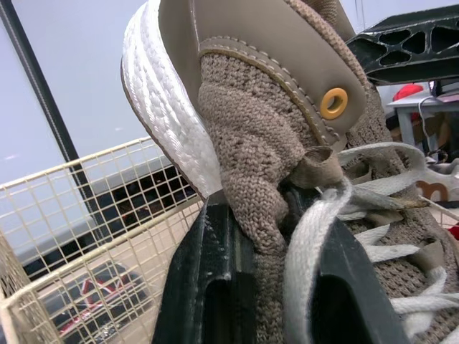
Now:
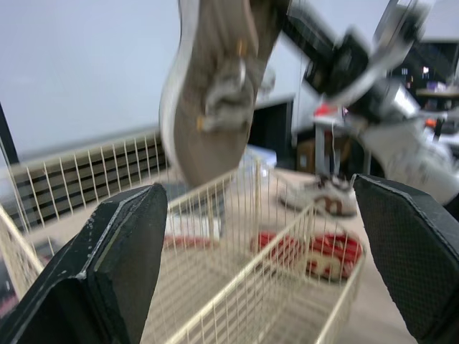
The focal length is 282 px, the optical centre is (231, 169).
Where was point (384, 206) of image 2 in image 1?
on the gripper
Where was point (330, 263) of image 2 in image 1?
hidden
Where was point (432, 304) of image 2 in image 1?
on the gripper
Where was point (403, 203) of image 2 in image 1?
on the gripper
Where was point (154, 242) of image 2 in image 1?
on the gripper
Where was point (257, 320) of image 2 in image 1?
out of view
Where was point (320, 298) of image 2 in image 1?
hidden
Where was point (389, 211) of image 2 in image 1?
on the gripper
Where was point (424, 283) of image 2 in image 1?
on the gripper
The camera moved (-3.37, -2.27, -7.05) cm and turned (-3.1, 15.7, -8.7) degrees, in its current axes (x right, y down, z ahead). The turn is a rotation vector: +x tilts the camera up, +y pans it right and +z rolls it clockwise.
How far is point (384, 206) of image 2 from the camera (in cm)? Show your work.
Same point in image 1: it moves with the camera, so can't triangulate
Depth ≈ 8.1 cm
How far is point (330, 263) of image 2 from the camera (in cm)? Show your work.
Same point in image 1: hidden, so can't triangulate
Depth ≈ 38.8 cm
